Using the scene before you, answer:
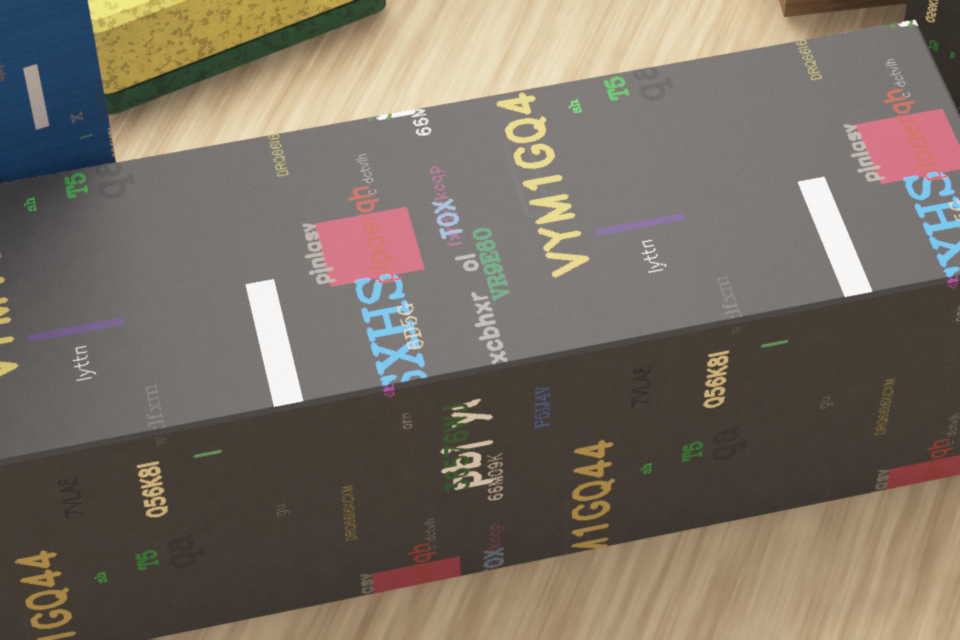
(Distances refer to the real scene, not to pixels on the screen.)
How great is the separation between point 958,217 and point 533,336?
8.5 centimetres

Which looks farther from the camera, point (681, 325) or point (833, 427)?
point (833, 427)

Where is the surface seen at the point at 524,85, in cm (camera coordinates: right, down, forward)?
(1.0, -5.4, 61.4)

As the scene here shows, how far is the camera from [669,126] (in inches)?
20.30

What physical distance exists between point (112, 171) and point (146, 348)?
0.044 meters

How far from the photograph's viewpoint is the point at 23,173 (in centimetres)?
51.5

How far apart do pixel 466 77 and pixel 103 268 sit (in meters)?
0.146

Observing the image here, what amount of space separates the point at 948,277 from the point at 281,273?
12.3 cm

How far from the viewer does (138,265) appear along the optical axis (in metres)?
0.495

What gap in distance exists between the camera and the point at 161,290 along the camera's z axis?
49.2 centimetres

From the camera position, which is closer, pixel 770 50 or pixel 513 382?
pixel 513 382

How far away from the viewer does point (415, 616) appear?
526mm

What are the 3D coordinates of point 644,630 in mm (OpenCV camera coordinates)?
(32, 61, 524)

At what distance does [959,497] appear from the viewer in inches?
21.36

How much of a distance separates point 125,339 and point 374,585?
0.078 m

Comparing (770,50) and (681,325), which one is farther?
(770,50)

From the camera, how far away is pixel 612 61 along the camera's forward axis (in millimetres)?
619

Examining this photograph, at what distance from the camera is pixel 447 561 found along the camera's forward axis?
526 mm

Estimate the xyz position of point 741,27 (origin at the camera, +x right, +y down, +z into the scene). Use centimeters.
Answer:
(6.1, -6.8, 62.5)

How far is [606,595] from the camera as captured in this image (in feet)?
1.735

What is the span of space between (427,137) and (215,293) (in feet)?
0.178
